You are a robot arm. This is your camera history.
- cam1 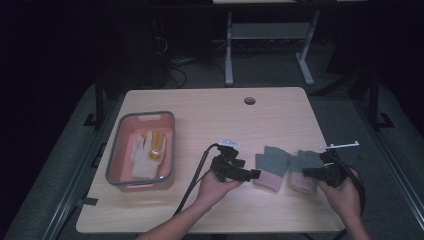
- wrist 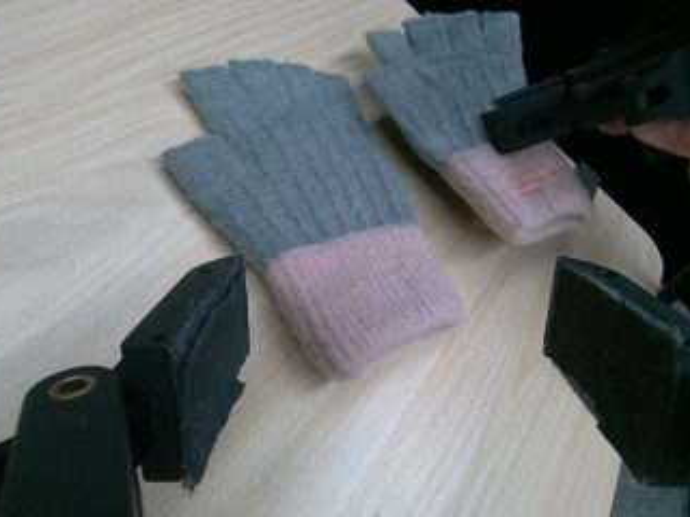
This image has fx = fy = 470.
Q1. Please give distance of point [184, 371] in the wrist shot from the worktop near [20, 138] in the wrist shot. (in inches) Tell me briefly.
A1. Straight line: 6.0in.

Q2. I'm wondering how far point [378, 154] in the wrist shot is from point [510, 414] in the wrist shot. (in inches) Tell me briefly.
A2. roughly 5.5in

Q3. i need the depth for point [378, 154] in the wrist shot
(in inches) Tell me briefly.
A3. 9.4in, roughly.

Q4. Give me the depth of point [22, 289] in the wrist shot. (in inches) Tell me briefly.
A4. Maybe 5.9in.

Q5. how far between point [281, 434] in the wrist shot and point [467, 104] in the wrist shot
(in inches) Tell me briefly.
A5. It comes to 7.5in.

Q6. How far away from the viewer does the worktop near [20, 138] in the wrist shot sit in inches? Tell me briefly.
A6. Looks like 6.9in.

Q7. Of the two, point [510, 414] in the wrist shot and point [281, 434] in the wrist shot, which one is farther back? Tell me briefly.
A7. Point [510, 414] in the wrist shot, I'd say.

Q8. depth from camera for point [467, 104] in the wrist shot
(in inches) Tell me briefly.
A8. Maybe 9.9in.

